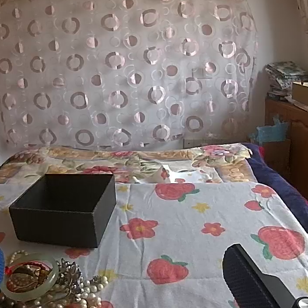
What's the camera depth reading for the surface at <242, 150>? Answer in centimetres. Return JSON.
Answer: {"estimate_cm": 143.4}
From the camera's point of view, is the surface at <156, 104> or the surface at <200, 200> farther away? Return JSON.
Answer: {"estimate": "surface at <156, 104>"}
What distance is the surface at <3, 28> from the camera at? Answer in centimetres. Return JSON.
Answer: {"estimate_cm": 189.7}
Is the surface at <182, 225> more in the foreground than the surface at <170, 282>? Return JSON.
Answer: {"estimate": false}
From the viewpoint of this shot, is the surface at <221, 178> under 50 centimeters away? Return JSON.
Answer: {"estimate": false}
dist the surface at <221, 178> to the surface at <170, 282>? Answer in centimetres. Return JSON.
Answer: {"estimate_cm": 96.0}
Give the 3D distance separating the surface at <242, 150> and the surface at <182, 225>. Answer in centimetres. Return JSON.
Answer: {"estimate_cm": 114.0}
